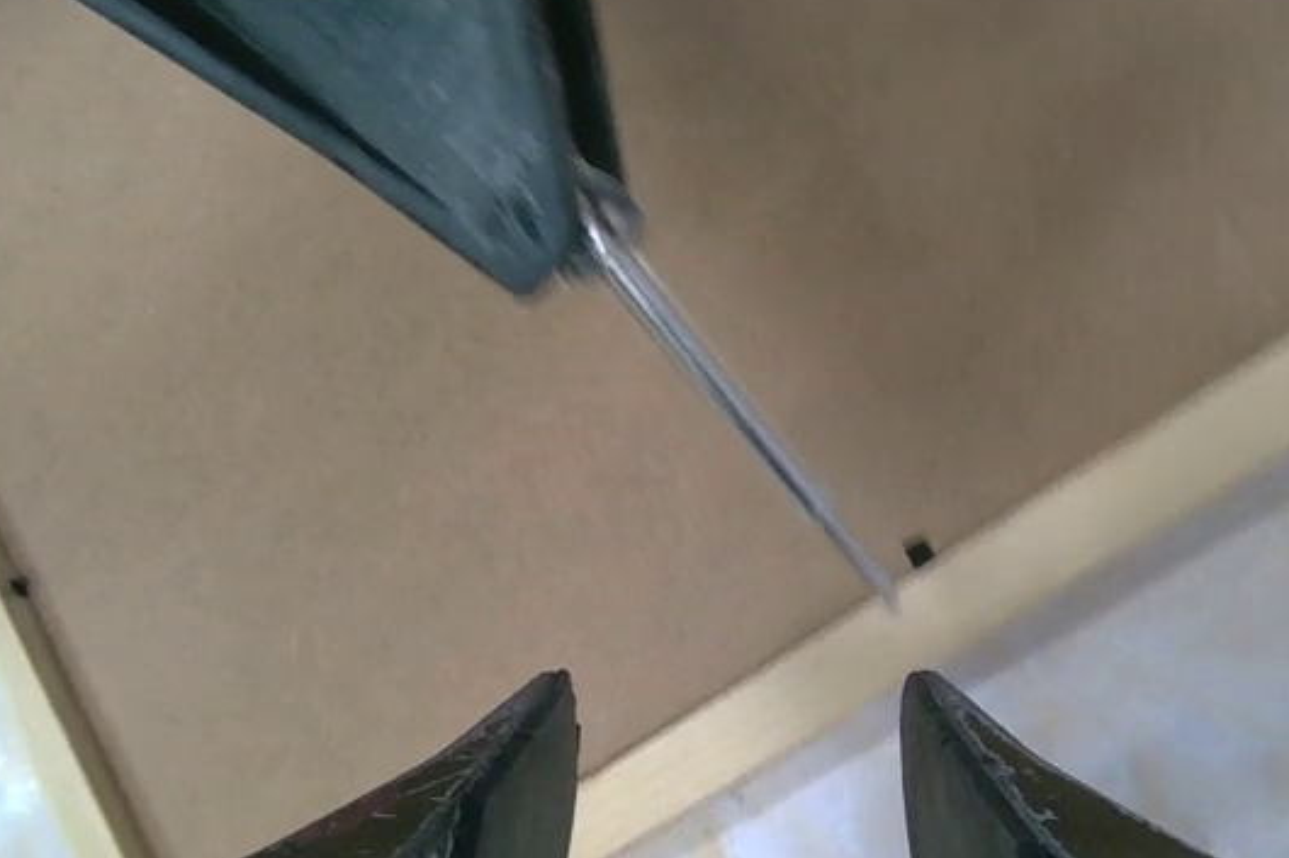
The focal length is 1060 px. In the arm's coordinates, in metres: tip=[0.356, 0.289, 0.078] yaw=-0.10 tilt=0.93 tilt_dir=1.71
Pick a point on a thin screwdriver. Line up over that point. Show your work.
Thin screwdriver: at (626, 273)
Spot straight below the gripper: (821, 671)
Error right in the image ~ -0.012 m
Error up in the image ~ 0.057 m
Image right, in the arm's axes = (cos(yaw), sin(yaw)) = (cos(-0.10), sin(-0.10)) = (0.995, -0.100)
Image up, in the arm's axes = (-sin(yaw), cos(yaw)) = (0.100, 0.995)
Move = error right * image right + error up * image up = -0.012 * (0.995, -0.100) + 0.057 * (0.100, 0.995) = (-0.006, 0.058) m
Target = tip + move = (0.356, 0.289) + (-0.006, 0.058) = (0.350, 0.347) m
Distance to move = sqrt((-0.006)**2 + 0.058**2) = 0.058 m
Lined up before moving (within 0.02 m)? 0.058 >= 0.02, so no
